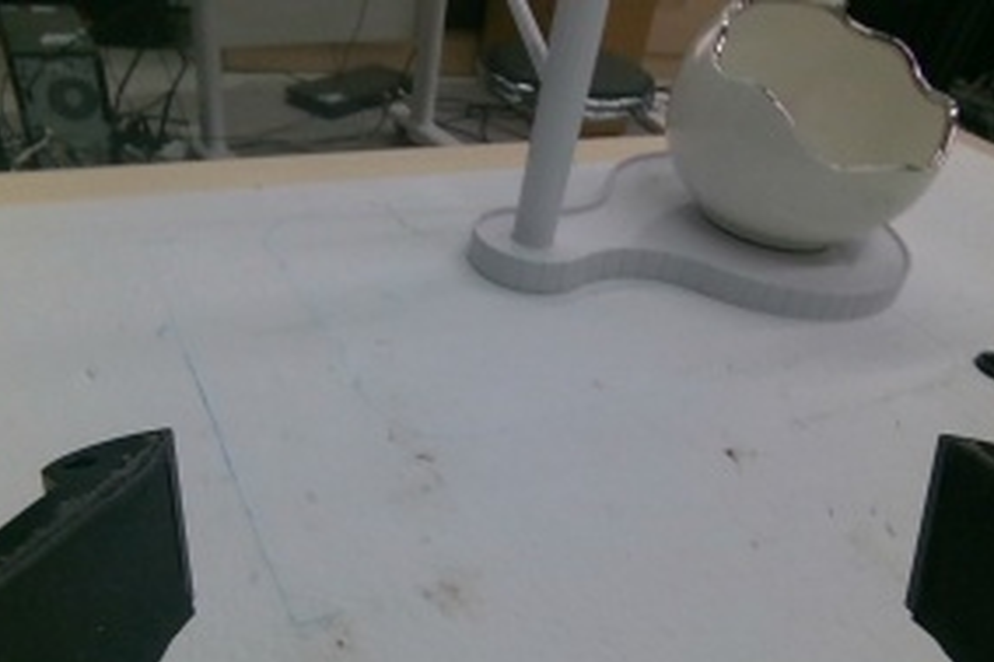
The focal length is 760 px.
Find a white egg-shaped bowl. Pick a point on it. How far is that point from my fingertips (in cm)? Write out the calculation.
Where the fingertips would meet: at (537, 470), depth: about 11.4 cm
White egg-shaped bowl: at (754, 127), depth: about 34.2 cm
Ahead = object depth - fingertip depth = 34.2 - 11.4 = 22.8 cm
Right of the fingertips: about 11.7 cm
Down from the fingertips: about -14.0 cm
Straight-line distance = sqrt(ahead^2 + right^2 + down^2) = sqrt(22.8^2 + 11.7^2 + (-14.0)^2) = 29.2 cm
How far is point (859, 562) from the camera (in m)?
0.249
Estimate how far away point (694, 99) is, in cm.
36.4
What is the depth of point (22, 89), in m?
1.385
